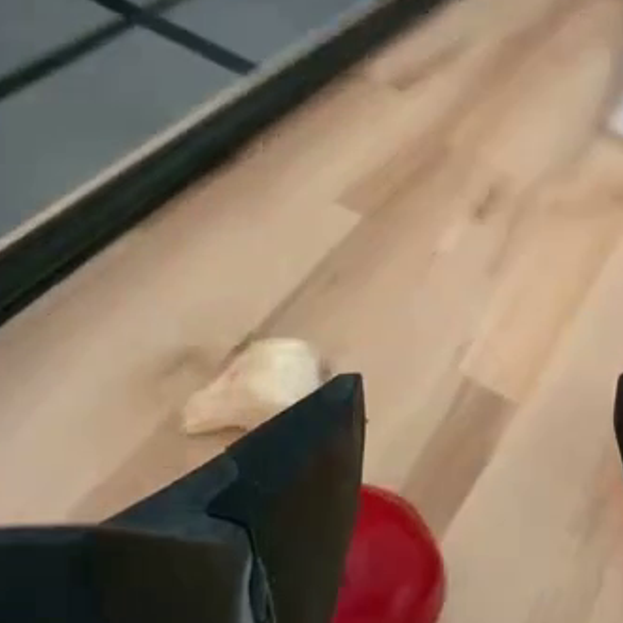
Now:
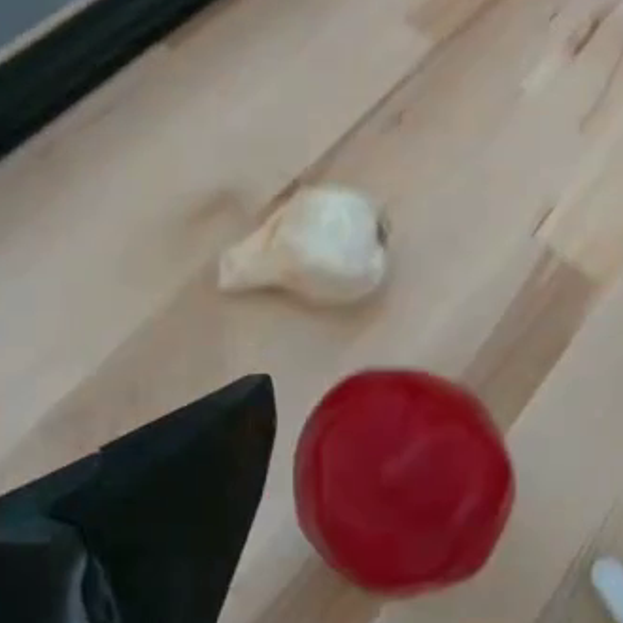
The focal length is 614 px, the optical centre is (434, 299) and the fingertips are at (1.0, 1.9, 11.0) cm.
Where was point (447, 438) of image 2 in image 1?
[382, 537]
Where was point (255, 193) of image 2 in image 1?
[216, 348]
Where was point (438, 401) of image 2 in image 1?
[377, 507]
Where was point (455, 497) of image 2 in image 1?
[390, 590]
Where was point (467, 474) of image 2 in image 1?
[400, 570]
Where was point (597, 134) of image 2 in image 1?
[501, 283]
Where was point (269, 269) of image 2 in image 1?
[228, 411]
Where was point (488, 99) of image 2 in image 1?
[408, 259]
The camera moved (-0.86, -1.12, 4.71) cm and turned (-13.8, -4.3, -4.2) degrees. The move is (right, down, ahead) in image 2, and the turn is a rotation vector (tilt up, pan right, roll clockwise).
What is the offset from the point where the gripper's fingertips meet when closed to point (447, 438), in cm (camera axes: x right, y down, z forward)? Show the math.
Same point in image 1: (382, 537)
Lens distortion: small
Without the rotation = (382, 537) rotated by (13.8, 4.3, 4.2) degrees = (419, 376)
Parallax in y = 376 - 438 = -62 px
Pixels from centre = 376 - 299 = 77 px
Depth = (focal length * move down - pixels from centre * move ahead) / parallax = (614 * (-1.12) - 77 * 4.71) / (-62) = (-687.68 - 362.67) / (-62) = -1050.35 / (-62) = 16.9 cm
Right of the camera = (x - centre x) * depth / focal length = (447 - 434) * 16.9 / 614 = 0.4 cm
Down from the camera = (y - centre y) * depth / focal length = (438 - 299) * 16.9 / 614 = 3.8 cm
From the fingertips = (right, down, depth) - fingertips = (0.4, 3.8, 16.9) - (1.0, 1.9, 11.0) = (-0.6, 1.9, 5.9) cm
Between the fingers? no
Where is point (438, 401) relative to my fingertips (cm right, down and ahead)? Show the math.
Same point in image 1: (377, 507)
Lens distortion: small
Without the rotation = (377, 507) rotated by (13.8, 4.3, 4.2) degrees = (416, 349)
Parallax in y = 349 - 401 = -52 px
Pixels from centre = 349 - 299 = 50 px
Depth = (focal length * move down - pixels from centre * move ahead) / parallax = (614 * (-1.12) - 50 * 4.71) / (-52) = (-687.68 - 235.5) / (-52) = -923.18 / (-52) = 17.8 cm
Right of the camera = (x - centre x) * depth / focal length = (438 - 434) * 17.8 / 614 = 0.1 cm
Down from the camera = (y - centre y) * depth / focal length = (401 - 299) * 17.8 / 614 = 3.0 cm
From the fingertips = (right, down, depth) - fingertips = (0.1, 3.0, 17.8) - (1.0, 1.9, 11.0) = (-0.9, 1.1, 6.8) cm
Between the fingers? no
